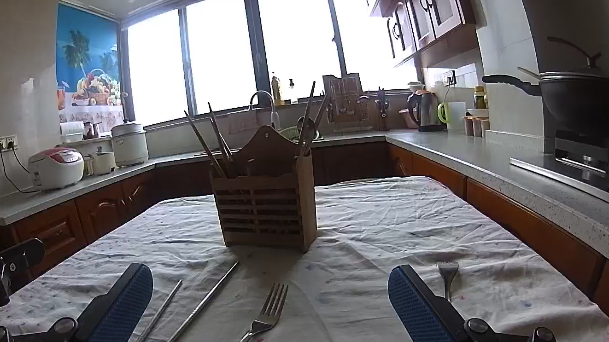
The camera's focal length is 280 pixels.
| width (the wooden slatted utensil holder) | 15.6 centimeters |
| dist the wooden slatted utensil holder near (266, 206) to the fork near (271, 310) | 16.9 centimeters |
